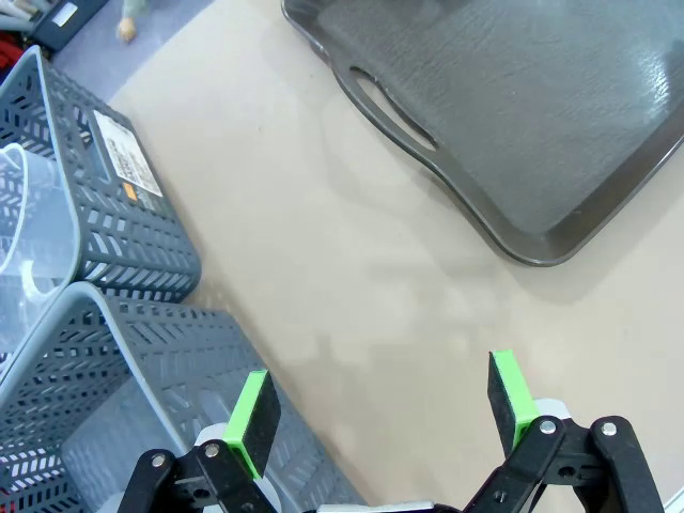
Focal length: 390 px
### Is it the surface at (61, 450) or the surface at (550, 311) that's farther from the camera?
the surface at (61, 450)

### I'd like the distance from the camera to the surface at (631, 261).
20.8 cm

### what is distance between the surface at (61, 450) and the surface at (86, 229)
31.1 cm

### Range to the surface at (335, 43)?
26.1 cm

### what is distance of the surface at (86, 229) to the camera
16.1 cm

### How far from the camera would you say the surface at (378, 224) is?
25.1 cm

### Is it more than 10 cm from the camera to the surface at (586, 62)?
yep

